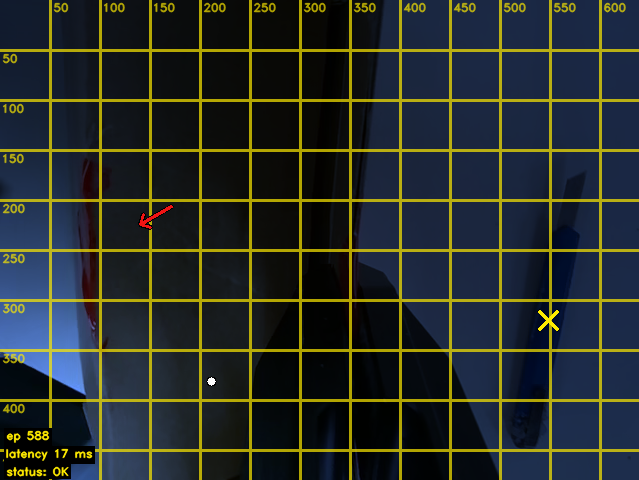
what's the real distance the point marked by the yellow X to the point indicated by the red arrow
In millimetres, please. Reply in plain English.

distance from the point marked by the yellow X to the point indicated by the red arrow is roughly 185 mm

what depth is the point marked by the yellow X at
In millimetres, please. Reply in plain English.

The point marked by the yellow X appears at a camera distance of 187 mm.

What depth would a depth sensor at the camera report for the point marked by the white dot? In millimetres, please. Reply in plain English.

The camera is separated from the point marked by the white dot by 100 mm.

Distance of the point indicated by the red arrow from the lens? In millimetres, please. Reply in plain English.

The point indicated by the red arrow lies at roughly 97 mm from the camera.

